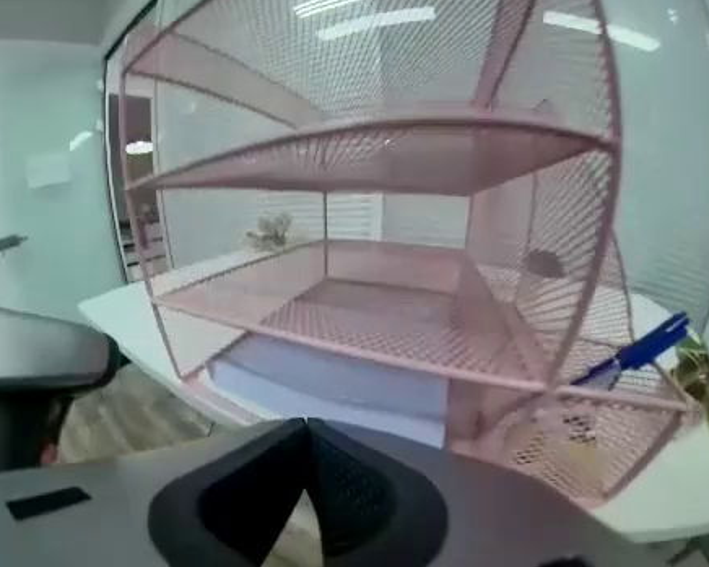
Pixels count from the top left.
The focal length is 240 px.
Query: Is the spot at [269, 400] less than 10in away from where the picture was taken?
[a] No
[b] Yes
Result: [b] Yes
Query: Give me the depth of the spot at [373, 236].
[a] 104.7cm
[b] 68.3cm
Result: [b] 68.3cm
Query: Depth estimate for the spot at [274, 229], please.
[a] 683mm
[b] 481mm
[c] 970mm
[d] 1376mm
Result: [a] 683mm
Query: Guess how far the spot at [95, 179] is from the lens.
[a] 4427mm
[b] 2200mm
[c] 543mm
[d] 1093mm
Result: [d] 1093mm
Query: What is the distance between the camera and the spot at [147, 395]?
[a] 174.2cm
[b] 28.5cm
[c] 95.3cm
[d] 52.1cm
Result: [c] 95.3cm
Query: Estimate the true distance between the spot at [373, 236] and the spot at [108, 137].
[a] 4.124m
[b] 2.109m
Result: [b] 2.109m
